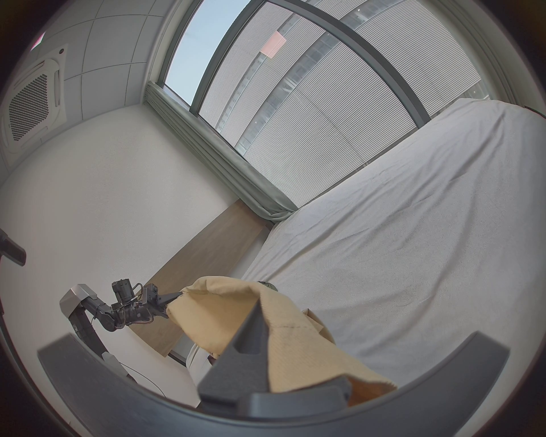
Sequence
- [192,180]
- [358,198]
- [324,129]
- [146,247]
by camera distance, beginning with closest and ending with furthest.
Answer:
1. [358,198]
2. [146,247]
3. [324,129]
4. [192,180]

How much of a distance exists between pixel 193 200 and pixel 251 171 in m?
0.60

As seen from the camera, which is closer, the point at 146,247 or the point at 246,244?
the point at 146,247

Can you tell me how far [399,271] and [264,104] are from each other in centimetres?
139.2

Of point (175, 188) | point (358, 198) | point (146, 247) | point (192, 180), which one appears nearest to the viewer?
point (358, 198)

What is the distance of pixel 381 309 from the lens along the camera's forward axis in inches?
9.36

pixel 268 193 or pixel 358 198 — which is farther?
pixel 268 193

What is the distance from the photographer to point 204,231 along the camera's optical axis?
1145 millimetres

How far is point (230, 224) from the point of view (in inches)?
51.77

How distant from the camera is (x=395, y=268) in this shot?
27.8cm

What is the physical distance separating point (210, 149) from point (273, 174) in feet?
2.26

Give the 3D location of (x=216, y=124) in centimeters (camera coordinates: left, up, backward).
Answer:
(58.8, 98.4, -131.9)

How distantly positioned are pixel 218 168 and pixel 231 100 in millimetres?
678

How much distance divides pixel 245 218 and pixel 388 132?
56.23 inches

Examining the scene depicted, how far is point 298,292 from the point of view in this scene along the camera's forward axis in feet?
1.64

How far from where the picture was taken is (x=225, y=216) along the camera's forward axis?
1330 mm

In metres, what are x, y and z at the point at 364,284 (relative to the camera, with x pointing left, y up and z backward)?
(-0.235, -0.168, -0.322)

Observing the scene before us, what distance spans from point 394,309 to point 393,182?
0.53m

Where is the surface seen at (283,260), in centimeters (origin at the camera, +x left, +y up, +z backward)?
(-5.7, -23.1, -79.9)

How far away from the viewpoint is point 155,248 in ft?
2.90

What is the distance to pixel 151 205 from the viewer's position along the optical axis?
1.00m

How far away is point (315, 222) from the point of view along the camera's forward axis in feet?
2.85

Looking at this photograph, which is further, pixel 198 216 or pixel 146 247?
pixel 198 216
